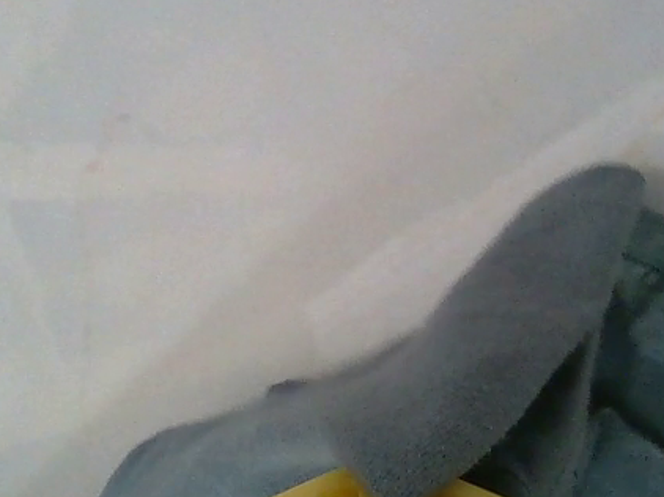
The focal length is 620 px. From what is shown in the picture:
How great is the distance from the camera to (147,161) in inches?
12.74

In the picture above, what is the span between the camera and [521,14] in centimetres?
19.7

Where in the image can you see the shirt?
[515, 351]

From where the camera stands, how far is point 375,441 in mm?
84

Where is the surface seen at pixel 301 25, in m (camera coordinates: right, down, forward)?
(-0.012, -0.089, 0.253)

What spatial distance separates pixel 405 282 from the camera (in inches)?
9.20

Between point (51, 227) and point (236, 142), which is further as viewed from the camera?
point (51, 227)

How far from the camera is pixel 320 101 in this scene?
25.1cm

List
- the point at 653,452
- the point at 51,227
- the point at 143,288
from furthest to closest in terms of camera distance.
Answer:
the point at 51,227, the point at 143,288, the point at 653,452

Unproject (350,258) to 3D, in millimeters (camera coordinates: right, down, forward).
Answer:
(8, 4, 249)

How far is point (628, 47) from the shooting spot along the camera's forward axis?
0.177 m

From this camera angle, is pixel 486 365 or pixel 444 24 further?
pixel 444 24

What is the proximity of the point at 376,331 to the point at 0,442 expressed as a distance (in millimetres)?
355

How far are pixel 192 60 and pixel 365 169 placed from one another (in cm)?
11.0

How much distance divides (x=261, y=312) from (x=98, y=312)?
132 millimetres

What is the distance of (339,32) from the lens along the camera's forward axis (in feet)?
0.794

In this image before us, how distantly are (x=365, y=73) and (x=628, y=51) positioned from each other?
3.74 inches

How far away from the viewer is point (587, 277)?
0.140 meters
